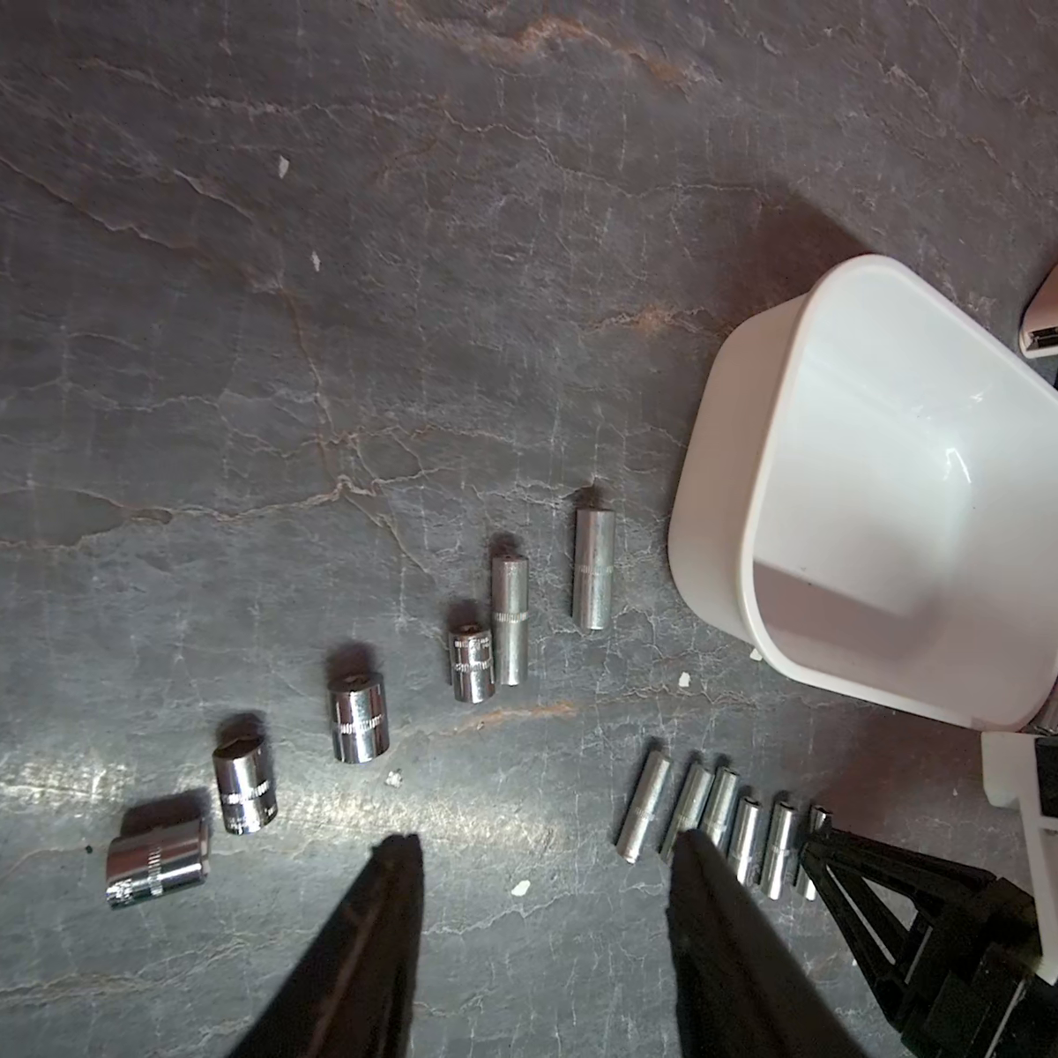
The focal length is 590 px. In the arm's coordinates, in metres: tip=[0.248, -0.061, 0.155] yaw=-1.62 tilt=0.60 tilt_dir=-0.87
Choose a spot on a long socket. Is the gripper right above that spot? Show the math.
Long socket: pixel (652, 780)
Where the gripper would land: (373, 639)
Offset right in the image ~ 0.125 m
Offset up in the image ~ -0.077 m
Image right, in the arm's axes = (cos(yaw), sin(yaw)) = (cos(-1.62), sin(-1.62)) = (-0.049, -0.999)
Image up, in the arm's axes = (-sin(yaw), cos(yaw)) = (0.999, -0.049)
Move = offset right * image right + offset up * image up = 0.125 * (-0.049, -0.999) + (-0.077) * (0.999, -0.049) = (-0.083, -0.121) m
Target = tip + move = (0.248, -0.061) + (-0.083, -0.121) = (0.165, -0.182) m
Distance to move = sqrt((-0.083)**2 + (-0.121)**2) = 0.147 m
Lined up (within 0.02 m)? 0.147 >= 0.02, so no
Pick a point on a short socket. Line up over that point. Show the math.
Short socket: pixel (353, 692)
Where the gripper would land: (373, 639)
Offset right in the image ~ -0.010 m
Offset up in the image ~ -0.013 m
Image right, in the arm's axes = (cos(yaw), sin(yaw)) = (cos(-1.62), sin(-1.62)) = (-0.049, -0.999)
Image up, in the arm's axes = (-sin(yaw), cos(yaw)) = (0.999, -0.049)
Move = offset right * image right + offset up * image up = -0.010 * (-0.049, -0.999) + (-0.013) * (0.999, -0.049) = (-0.012, 0.011) m
Target = tip + move = (0.248, -0.061) + (-0.012, 0.011) = (0.236, -0.050) m
Distance to move = sqrt((-0.012)**2 + 0.011**2) = 0.016 m
Lined up before moving (within 0.02 m)? 0.016 < 0.02, so yes
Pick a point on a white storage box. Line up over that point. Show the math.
White storage box: pixel (888, 497)
Where the gripper would land: (373, 639)
Offset right in the image ~ 0.292 m
Offset up in the image ~ 0.044 m
Image right, in the arm's axes = (cos(yaw), sin(yaw)) = (cos(-1.62), sin(-1.62)) = (-0.049, -0.999)
Image up, in the arm's axes = (-sin(yaw), cos(yaw)) = (0.999, -0.049)
Move = offset right * image right + offset up * image up = 0.292 * (-0.049, -0.999) + 0.044 * (0.999, -0.049) = (0.030, -0.294) m
Target = tip + move = (0.248, -0.061) + (0.030, -0.294) = (0.278, -0.355) m
Distance to move = sqrt(0.030**2 + (-0.294)**2) = 0.296 m
Lined up before moving (within 0.02 m)? 0.296 >= 0.02, so no
